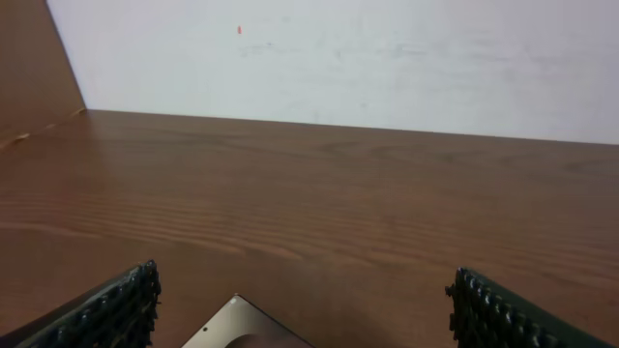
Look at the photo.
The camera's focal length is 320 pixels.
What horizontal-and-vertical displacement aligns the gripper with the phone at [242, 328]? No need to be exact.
Roughly 5 cm to the left and 14 cm down.
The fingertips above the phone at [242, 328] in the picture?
Yes.
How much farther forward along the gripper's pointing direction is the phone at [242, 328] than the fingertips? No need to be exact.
10 cm ahead.
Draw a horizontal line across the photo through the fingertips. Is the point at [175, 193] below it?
No.
